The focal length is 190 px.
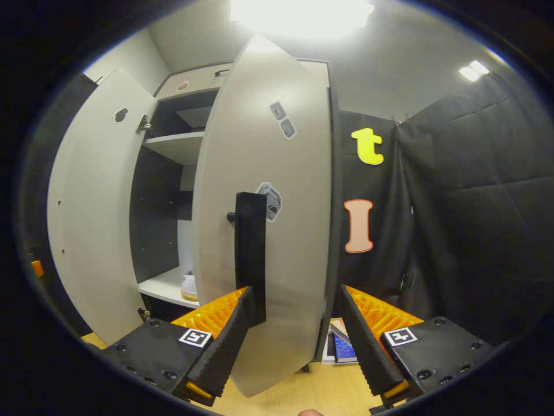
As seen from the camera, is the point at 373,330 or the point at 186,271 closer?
the point at 373,330

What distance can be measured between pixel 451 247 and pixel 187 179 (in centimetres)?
116.8

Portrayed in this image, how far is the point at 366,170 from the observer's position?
966mm

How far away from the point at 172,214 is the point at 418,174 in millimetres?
1190

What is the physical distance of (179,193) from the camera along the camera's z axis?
24.95 inches

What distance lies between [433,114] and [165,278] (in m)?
1.45

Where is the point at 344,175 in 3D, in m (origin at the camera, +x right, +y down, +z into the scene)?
(0.371, -0.209, 0.966)

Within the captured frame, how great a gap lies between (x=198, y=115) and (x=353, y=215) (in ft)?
2.97

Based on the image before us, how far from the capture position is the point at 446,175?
561 millimetres

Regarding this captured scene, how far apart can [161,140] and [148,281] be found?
0.46 m

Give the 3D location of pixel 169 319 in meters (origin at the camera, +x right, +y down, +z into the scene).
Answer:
(-0.386, 0.421, 0.440)

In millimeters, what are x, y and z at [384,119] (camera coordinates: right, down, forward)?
(720, -708, 987)

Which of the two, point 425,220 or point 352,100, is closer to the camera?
point 425,220

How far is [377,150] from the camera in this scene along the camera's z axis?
974 mm

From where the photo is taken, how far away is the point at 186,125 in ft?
1.93

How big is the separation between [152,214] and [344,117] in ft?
3.91

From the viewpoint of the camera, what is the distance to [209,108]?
0.49 meters

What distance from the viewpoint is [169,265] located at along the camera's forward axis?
559mm

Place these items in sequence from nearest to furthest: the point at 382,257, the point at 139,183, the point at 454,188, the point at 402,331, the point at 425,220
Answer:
the point at 402,331
the point at 139,183
the point at 454,188
the point at 425,220
the point at 382,257

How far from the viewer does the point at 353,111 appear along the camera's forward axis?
100.5 cm

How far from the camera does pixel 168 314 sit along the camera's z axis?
44.8cm

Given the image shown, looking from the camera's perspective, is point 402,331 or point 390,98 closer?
point 402,331

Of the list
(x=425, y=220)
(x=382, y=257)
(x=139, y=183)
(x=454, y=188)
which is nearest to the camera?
(x=139, y=183)
